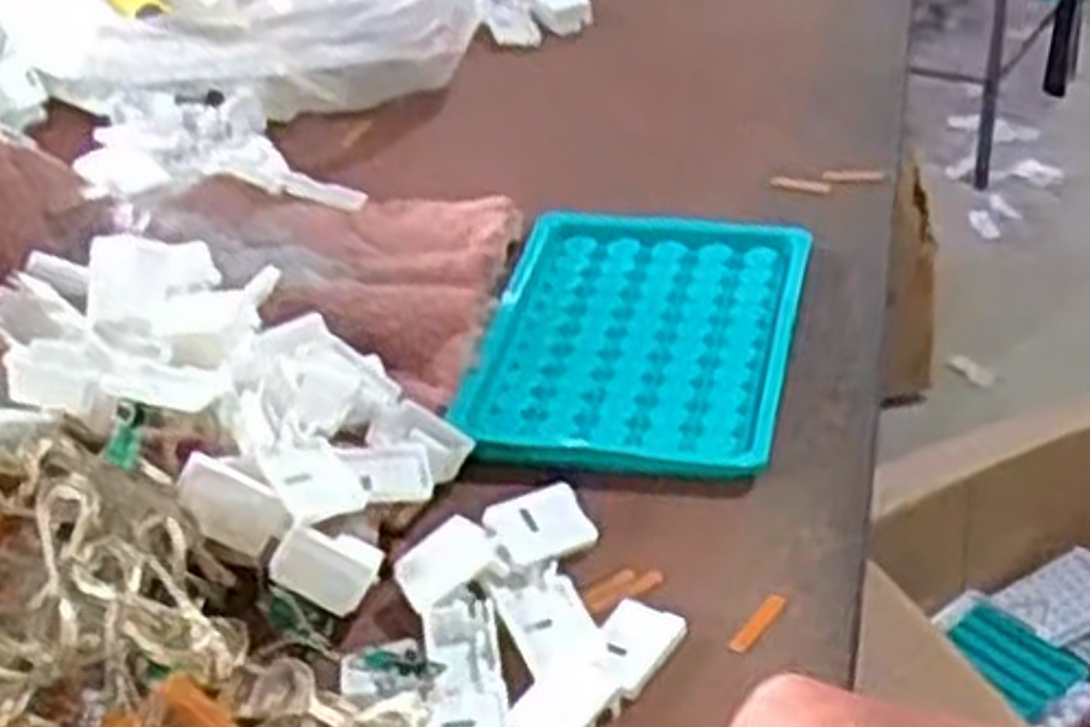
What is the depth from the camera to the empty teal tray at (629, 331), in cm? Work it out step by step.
Opposite edges: (464, 373), (788, 373)
Actual span across the view ~ 10.3 cm
Span in the image = 788 - 464 = 324 px
Focal length ~ 1550 px
Depth = focal length * actual span / span in the image = 1550 * 10.3 / 324 = 49.3 cm
